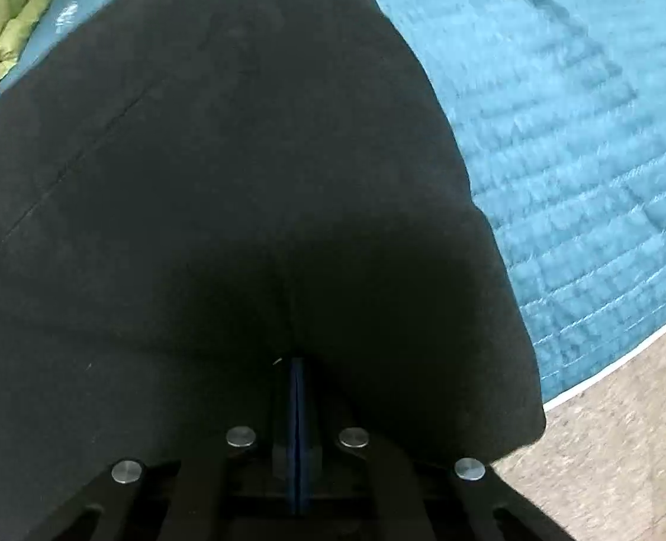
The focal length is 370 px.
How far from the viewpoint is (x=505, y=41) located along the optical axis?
19.4 centimetres

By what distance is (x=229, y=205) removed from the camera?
5.64 inches

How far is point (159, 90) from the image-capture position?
0.15 m

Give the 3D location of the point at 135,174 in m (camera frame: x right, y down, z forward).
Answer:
(-0.092, -0.046, 0.149)

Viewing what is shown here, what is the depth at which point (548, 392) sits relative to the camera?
152 millimetres

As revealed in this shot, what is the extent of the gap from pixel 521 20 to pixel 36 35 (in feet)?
2.21

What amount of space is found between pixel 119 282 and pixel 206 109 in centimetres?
8.9

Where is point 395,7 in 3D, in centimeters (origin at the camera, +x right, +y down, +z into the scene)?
(5.1, -19.3, 21.6)

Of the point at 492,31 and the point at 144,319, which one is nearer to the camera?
the point at 144,319

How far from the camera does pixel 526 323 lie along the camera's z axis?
0.527 feet

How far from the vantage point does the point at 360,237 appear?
136 millimetres

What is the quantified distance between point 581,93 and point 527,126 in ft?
0.19

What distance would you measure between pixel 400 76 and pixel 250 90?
2.64 inches

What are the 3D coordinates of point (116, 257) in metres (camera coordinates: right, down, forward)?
(-0.100, -0.007, 0.148)

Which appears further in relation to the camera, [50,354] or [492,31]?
[492,31]

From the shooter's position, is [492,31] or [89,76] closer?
[89,76]

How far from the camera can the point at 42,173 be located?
15.7cm

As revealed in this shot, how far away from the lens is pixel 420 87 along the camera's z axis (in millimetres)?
145

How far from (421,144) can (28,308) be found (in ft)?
0.72

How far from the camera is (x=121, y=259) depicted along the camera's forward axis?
147 millimetres

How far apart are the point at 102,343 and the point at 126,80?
0.457ft
